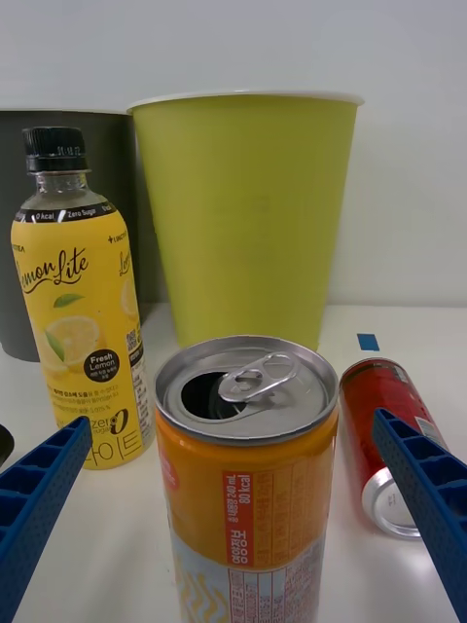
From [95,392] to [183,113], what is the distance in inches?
7.75

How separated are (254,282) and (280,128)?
119mm

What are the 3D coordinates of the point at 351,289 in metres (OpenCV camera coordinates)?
(0.156, -0.030, 0.497)

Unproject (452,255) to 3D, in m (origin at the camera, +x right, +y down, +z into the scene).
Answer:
(0.272, -0.070, 0.466)

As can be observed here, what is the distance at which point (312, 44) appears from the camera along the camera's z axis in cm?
38.7

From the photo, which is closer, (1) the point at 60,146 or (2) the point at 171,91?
(1) the point at 60,146

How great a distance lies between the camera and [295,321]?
0.352m

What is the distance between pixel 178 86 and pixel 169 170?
18.0 centimetres

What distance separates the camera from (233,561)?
103 mm

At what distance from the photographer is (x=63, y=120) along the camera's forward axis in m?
0.295

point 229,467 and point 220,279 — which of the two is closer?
point 229,467

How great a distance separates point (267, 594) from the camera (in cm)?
10.8

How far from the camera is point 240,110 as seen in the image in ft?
0.838

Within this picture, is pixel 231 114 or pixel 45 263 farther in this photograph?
pixel 231 114

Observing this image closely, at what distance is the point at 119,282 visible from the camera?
0.217 metres

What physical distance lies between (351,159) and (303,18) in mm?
146

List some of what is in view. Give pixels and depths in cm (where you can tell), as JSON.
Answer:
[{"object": "light green bin", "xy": [245, 214], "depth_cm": 29.4}, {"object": "yellow-labelled plastic bottle", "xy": [81, 320], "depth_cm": 20.9}, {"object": "gray bin", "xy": [14, 165]}, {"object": "red can", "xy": [376, 399], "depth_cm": 23.4}]

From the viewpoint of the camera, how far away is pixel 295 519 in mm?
98
